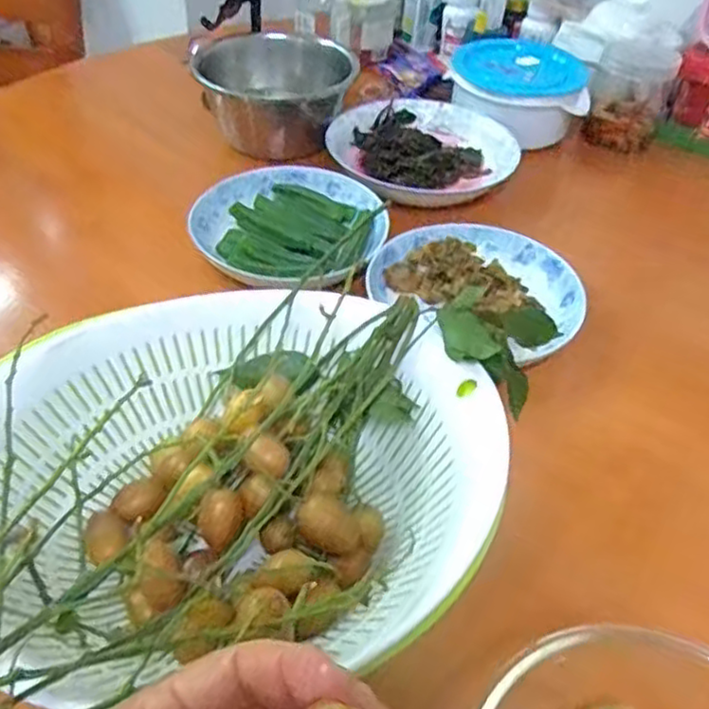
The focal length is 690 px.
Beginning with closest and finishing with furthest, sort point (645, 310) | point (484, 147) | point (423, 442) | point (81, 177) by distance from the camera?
point (423, 442) < point (645, 310) < point (484, 147) < point (81, 177)

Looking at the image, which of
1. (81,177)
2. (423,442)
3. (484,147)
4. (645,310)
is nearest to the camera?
(423,442)

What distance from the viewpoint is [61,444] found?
0.394 m

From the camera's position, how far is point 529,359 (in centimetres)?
52.9

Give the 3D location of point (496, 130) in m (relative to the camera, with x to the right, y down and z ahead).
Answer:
(0.154, -0.244, 0.750)

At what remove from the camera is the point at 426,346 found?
40.2 centimetres

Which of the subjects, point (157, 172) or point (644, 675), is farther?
point (157, 172)

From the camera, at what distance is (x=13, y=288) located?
31.85 inches

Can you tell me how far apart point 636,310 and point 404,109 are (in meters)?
0.373

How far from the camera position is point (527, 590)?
39.8cm

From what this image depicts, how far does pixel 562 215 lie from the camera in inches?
29.85

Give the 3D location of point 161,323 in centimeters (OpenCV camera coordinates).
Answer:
(-12.1, -1.9, 43.1)

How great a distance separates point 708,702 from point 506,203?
542 mm

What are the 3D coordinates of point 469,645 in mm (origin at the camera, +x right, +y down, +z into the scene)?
(62, 157, 370)

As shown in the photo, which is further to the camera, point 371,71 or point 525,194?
point 371,71

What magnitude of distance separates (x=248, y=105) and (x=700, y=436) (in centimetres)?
53.7

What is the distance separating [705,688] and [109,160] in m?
0.872

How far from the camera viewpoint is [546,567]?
0.411m

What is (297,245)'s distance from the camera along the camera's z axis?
0.596 metres

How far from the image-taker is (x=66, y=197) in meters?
0.853

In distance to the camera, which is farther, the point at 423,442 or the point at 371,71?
the point at 371,71

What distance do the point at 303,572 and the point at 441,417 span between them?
0.368 ft

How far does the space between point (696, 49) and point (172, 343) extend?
2.346 feet
